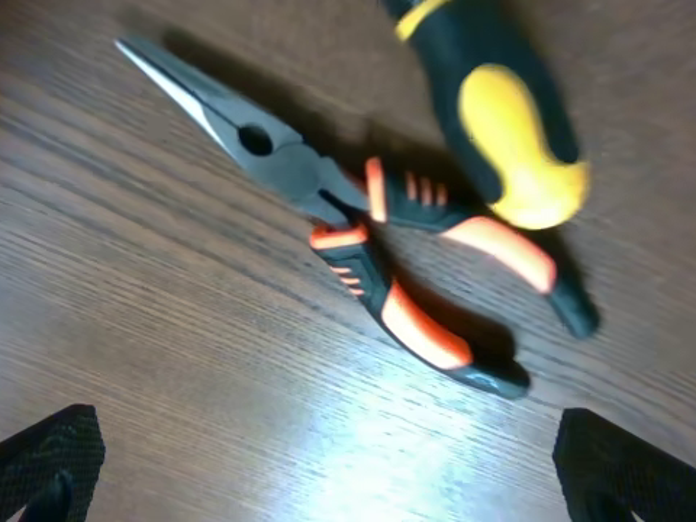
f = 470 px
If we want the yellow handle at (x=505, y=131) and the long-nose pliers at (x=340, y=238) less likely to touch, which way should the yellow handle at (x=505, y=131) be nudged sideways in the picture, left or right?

Right.

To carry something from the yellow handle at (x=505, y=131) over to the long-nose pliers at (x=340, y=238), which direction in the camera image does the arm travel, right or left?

Left.

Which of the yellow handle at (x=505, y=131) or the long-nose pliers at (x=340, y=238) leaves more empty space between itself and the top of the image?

The long-nose pliers.

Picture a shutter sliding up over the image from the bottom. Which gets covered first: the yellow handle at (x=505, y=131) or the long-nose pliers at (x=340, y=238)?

The long-nose pliers.

